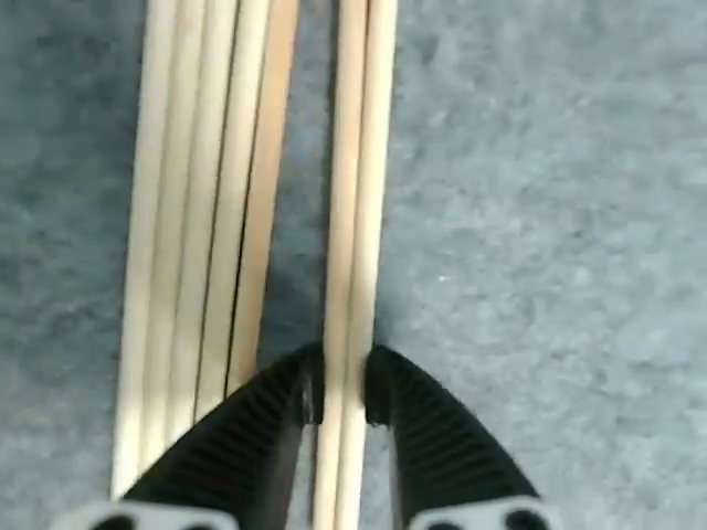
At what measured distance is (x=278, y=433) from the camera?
91mm

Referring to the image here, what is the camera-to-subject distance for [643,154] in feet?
0.374

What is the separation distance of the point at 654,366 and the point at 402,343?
0.210 ft

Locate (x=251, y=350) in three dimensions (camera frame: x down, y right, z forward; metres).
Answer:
(0.020, -0.026, 0.114)

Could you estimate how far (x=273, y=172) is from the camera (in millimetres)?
109

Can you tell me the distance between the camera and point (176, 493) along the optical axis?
0.078 m

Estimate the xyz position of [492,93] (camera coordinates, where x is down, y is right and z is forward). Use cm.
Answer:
(-3.8, 2.7, 10.9)

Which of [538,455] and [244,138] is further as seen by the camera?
[538,455]

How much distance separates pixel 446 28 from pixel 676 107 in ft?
0.181

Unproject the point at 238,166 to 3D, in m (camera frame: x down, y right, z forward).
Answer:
(-0.021, -0.028, 0.108)

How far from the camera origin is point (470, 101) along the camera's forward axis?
109 mm

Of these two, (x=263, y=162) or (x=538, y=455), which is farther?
(x=538, y=455)

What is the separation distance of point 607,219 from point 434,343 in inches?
1.96

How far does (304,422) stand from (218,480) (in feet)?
0.099

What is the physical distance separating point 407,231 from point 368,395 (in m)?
0.038

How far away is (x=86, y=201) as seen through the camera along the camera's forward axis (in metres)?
0.109

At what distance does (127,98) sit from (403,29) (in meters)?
0.060

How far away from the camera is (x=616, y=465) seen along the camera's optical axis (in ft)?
0.427

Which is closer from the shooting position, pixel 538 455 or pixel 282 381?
pixel 282 381

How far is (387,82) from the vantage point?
4.18 inches

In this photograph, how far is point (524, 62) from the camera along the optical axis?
10.8cm
